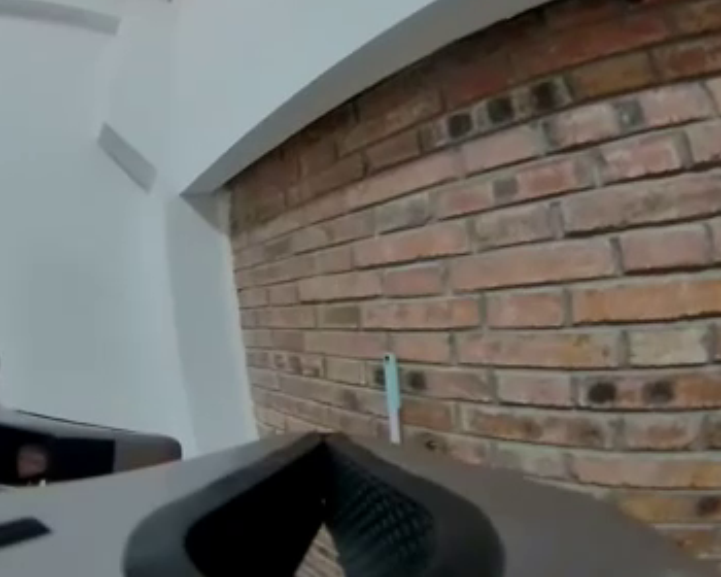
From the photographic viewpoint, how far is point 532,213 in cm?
40.3

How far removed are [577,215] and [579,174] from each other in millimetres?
55

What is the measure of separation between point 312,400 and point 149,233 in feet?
2.185

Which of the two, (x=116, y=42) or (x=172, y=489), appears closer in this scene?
(x=172, y=489)

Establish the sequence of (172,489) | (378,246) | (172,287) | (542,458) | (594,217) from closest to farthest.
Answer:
(172,489) → (594,217) → (542,458) → (378,246) → (172,287)

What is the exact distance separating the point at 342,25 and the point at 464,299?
0.456 metres

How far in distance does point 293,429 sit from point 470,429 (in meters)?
0.481

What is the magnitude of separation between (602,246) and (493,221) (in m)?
0.152

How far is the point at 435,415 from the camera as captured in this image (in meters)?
0.517

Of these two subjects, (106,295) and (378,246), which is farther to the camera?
(106,295)

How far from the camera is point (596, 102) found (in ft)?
1.069

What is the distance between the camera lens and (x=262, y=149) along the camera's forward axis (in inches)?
25.26

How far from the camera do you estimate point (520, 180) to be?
1.333 feet

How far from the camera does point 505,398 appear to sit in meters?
0.442

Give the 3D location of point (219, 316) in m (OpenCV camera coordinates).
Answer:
(-0.414, 0.085, 0.858)

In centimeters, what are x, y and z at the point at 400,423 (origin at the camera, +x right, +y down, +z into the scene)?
(7.8, 25.3, 56.3)

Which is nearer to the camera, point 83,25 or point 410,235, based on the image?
point 410,235

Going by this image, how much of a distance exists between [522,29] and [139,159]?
0.946m

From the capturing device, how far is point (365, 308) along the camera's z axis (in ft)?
1.955

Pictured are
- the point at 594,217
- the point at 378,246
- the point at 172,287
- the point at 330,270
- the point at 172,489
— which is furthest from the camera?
the point at 172,287

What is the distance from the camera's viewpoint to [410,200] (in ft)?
1.697

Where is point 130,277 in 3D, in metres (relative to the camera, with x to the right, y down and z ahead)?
(-0.642, -0.027, 0.738)

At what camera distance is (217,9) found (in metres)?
0.605
